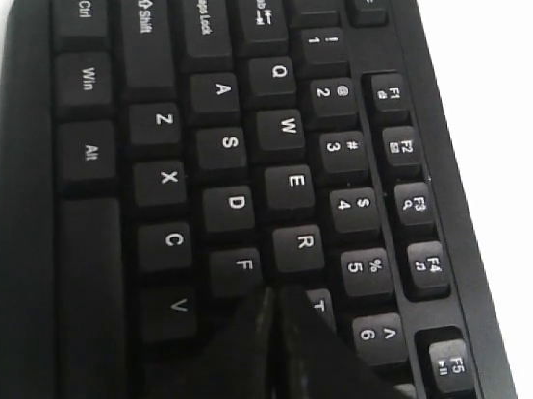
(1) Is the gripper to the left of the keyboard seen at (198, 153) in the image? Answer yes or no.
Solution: No
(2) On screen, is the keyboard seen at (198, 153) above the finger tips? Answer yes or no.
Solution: Yes.
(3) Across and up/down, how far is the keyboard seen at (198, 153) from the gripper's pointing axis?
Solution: It's 22mm left and 41mm up in the gripper's frame.
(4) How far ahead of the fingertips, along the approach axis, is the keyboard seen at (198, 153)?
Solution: About 37mm along the axis.
